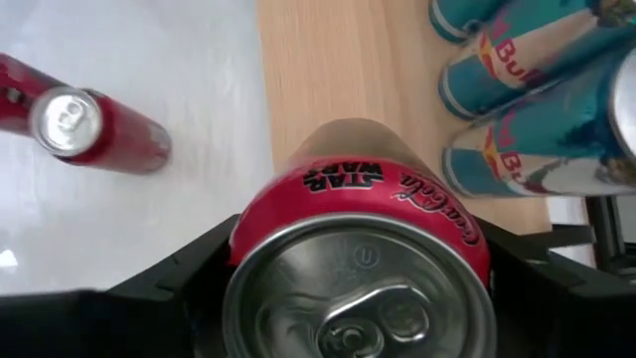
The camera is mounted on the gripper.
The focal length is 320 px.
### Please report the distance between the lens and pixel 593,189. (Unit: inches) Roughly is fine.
5

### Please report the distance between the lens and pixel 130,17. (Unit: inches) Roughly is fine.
16

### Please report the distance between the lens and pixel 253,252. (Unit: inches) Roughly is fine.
3

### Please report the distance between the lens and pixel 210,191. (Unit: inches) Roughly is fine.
15

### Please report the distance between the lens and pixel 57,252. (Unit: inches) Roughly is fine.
15

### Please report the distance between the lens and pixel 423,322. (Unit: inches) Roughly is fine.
3

